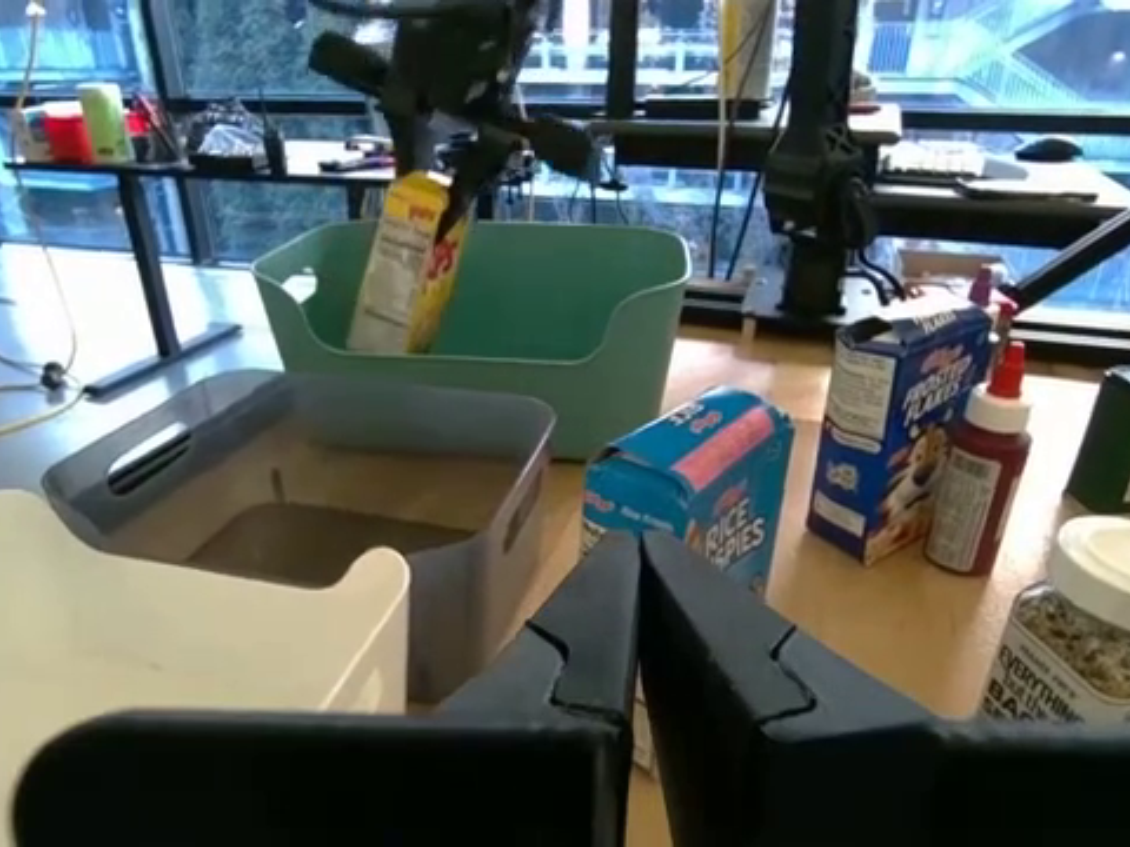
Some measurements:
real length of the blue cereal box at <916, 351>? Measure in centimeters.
13.3cm

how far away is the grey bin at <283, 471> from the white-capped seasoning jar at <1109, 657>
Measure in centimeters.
39.5cm

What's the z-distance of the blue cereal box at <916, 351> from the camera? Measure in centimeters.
35.1cm

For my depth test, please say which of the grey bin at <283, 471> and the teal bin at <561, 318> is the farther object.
The teal bin

